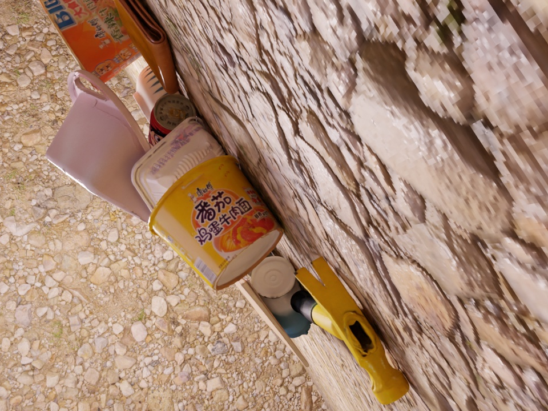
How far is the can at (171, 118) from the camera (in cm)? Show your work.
Opposite edges: (148, 138), (194, 106)
Physical size parallel to the image plane ≈ 8.4 cm
Apparent size = sqrt((194 - 148)^2 + (138 - 106)^2) = 56 px
Focal length ≈ 520 px
Distance = focal length * physical size / apparent size = 520 * 8.4 / 56 = 78.0 cm
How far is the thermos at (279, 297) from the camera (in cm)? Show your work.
Opposite edges: (258, 264), (307, 333)
Physical size parallel to the image plane ≈ 13.1 cm
Apparent size = sqrt((307 - 258)^2 + (333 - 264)^2) = 85 px
Distance = focal length * physical size / apparent size = 520 * 13.1 / 85 = 80.1 cm
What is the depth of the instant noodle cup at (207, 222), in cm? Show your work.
Opposite edges: (176, 180), (254, 267)
Physical size parallel to the image plane ≈ 14.0 cm
Apparent size = sqrt((254 - 176)^2 + (267 - 180)^2) = 117 px
Distance = focal length * physical size / apparent size = 520 * 14.0 / 117 = 62.2 cm
